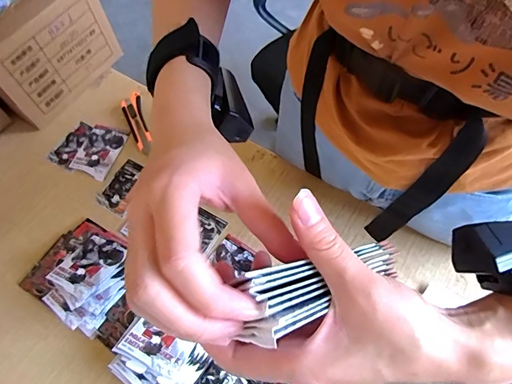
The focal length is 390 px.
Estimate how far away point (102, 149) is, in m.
0.713
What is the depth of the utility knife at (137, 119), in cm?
73.7
